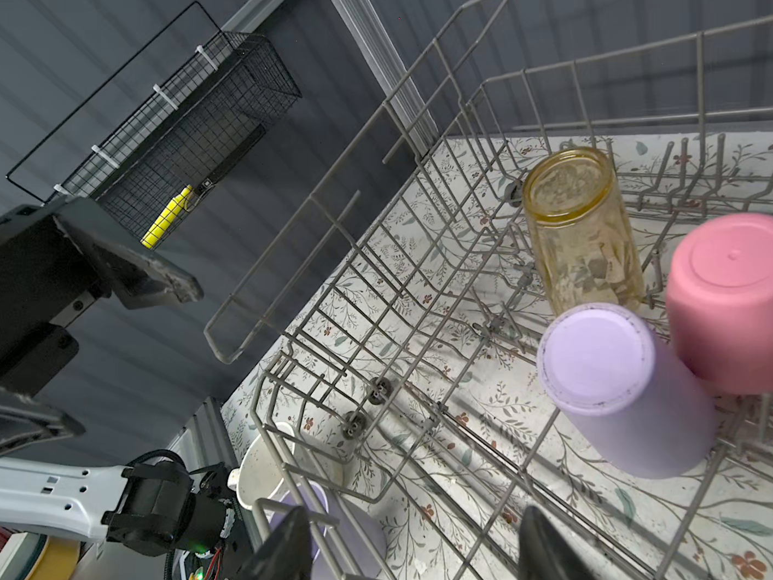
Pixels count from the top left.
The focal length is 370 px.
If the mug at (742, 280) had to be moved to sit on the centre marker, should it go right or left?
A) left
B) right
A) left
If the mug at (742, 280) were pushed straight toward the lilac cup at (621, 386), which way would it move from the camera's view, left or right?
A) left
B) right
A) left
